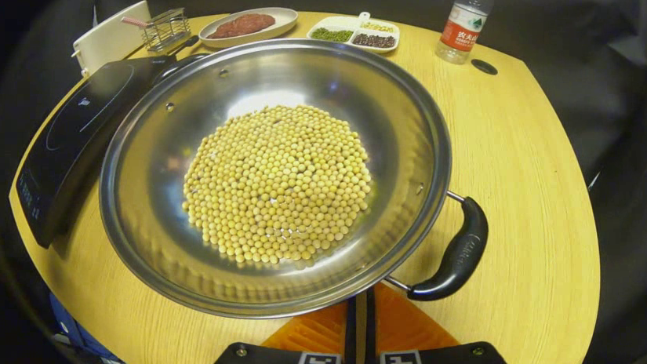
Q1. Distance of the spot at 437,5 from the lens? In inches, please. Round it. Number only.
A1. 16

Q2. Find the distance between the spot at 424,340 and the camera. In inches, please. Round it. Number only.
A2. 3

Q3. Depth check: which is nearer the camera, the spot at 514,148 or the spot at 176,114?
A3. spot at 176,114

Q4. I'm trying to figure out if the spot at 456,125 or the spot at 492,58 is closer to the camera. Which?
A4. spot at 456,125

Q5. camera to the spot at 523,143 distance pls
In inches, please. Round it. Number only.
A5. 10

